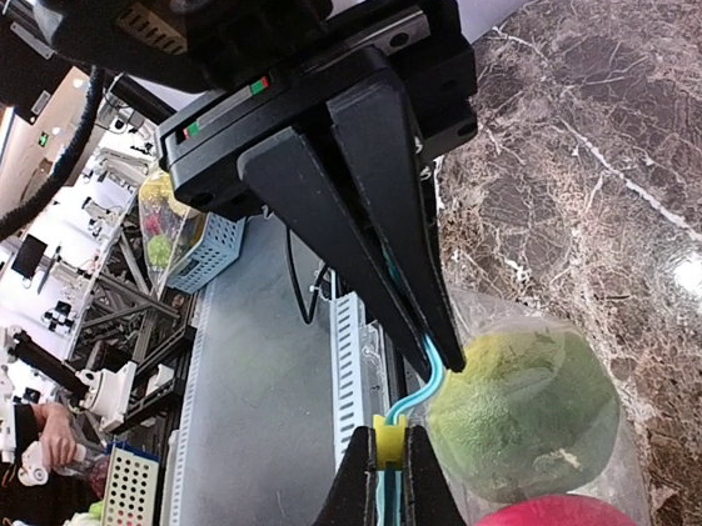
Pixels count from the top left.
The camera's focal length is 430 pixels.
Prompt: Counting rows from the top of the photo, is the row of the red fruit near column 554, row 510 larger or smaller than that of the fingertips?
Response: larger

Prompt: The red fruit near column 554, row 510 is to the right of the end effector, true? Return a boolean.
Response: true

